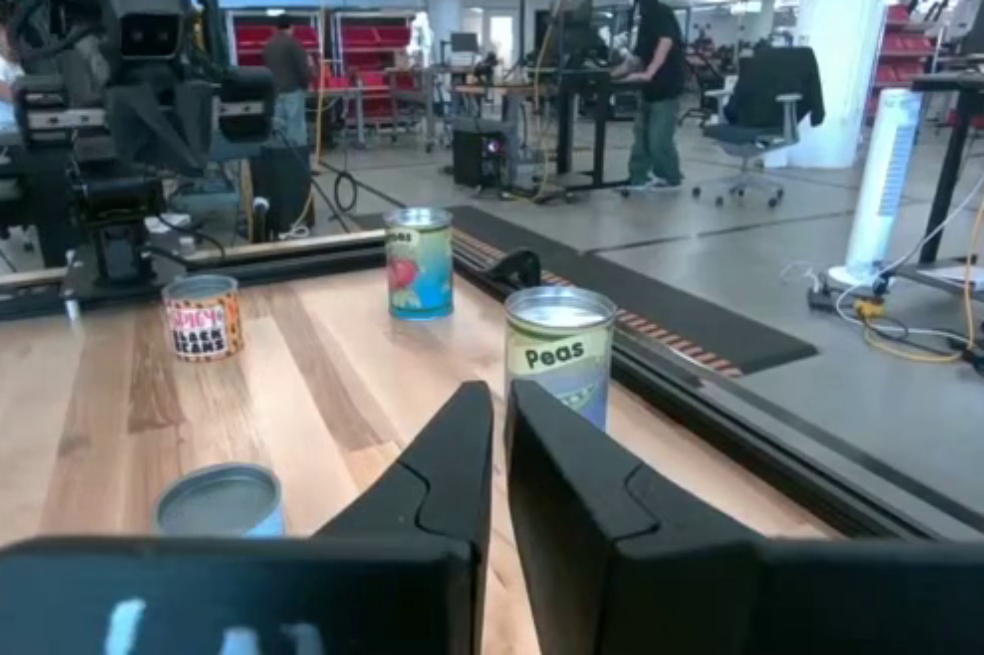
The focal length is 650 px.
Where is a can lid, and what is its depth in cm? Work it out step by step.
Position in the image: (560, 307)
Edge pixels: (506, 307), (614, 307)
Span in pixels = 614 - 506 = 108 px
Actual span ~ 6.6 cm
Depth = focal length * actual span / span in pixels = 650 * 6.6 / 108 = 39.7 cm
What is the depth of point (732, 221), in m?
4.103
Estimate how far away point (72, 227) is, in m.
1.060
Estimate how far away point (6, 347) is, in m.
0.597
